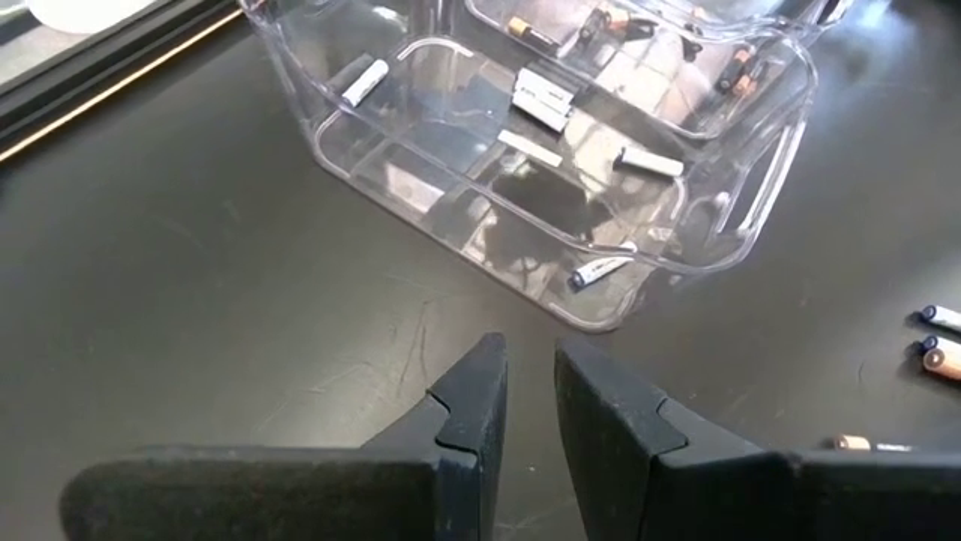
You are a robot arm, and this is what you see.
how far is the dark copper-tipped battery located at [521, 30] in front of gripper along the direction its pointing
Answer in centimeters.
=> Looking down the gripper's axis, the fingertips are behind the dark copper-tipped battery located at [521, 30] by 30.8 cm.
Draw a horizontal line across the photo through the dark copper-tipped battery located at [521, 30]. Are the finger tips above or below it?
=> The finger tips appear below the dark copper-tipped battery located at [521, 30] in the photo.
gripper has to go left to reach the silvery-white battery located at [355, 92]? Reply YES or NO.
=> YES
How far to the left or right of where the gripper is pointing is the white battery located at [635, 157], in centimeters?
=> Lining my fingers up with the white battery located at [635, 157] takes a sideways move of 9.0 cm right.
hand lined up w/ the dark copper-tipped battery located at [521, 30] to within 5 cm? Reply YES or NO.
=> NO
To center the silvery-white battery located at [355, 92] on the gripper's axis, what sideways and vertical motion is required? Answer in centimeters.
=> To center the silvery-white battery located at [355, 92] on the tool axis, the gripper moves 9.5 cm left and 6.0 cm up.
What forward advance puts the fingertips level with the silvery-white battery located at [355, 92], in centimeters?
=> Along the tool axis, the silvery-white battery located at [355, 92] sits beyond the tool tip by 23.7 cm.
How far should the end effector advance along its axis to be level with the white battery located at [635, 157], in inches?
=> For the fingertips to be even with the white battery located at [635, 157], the arm must advance 9.3 in.
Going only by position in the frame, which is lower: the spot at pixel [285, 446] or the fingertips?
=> In the frame, the spot at pixel [285, 446] appears lower than the fingertips.
